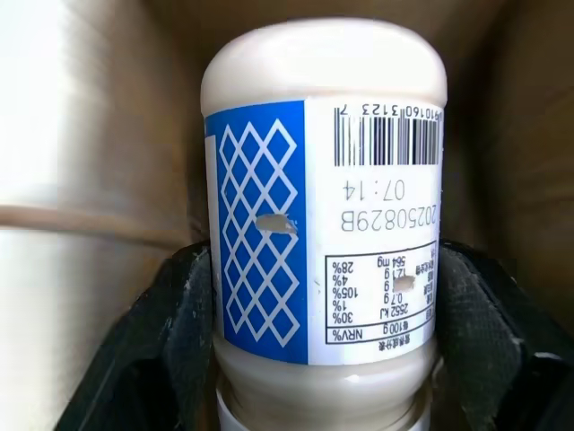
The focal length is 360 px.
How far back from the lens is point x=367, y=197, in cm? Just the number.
6.6

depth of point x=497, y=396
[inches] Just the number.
2.4

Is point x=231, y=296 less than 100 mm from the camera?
yes

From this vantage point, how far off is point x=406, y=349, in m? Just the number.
0.071

